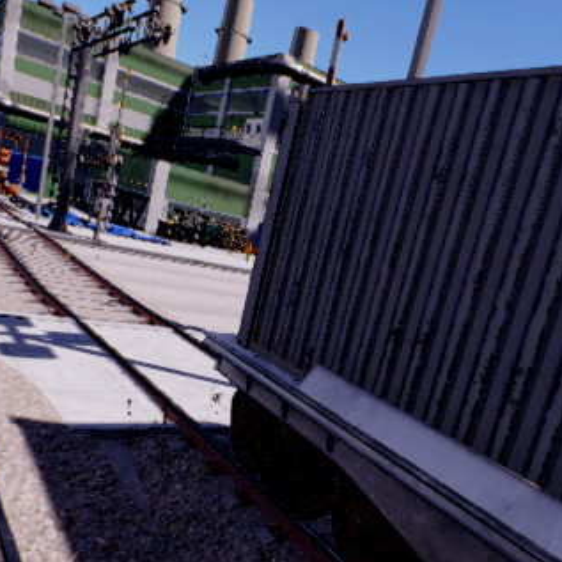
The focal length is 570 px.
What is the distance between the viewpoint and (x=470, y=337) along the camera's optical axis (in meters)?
3.70

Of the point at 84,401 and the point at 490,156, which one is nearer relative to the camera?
the point at 490,156

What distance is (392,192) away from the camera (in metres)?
4.55

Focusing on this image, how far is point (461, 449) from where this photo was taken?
11.5 ft

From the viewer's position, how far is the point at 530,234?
3.43m

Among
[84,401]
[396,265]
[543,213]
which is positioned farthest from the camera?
[84,401]

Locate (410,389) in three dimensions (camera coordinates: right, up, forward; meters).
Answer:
(0.95, -0.79, 4.02)

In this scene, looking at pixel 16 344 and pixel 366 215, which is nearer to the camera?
pixel 366 215

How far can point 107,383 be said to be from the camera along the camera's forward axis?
27.3ft

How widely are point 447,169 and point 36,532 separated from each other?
13.6 feet

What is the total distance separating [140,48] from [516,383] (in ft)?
190

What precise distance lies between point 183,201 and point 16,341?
34.7 metres

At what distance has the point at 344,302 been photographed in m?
4.83

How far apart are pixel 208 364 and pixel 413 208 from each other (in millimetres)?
7006

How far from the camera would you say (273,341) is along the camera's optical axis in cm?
564

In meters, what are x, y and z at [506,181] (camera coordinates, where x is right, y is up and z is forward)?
(1.45, 0.62, 3.64)

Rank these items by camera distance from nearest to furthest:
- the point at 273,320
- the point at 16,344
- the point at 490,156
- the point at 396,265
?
the point at 490,156 < the point at 396,265 < the point at 273,320 < the point at 16,344

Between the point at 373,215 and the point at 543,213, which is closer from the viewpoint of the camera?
the point at 543,213

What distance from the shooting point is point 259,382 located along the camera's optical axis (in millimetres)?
5287

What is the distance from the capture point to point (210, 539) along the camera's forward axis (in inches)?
196

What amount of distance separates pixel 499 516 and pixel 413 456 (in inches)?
28.8

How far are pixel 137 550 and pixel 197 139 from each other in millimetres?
46129

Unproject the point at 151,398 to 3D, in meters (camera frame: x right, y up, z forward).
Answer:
(-1.84, -1.70, 8.12)
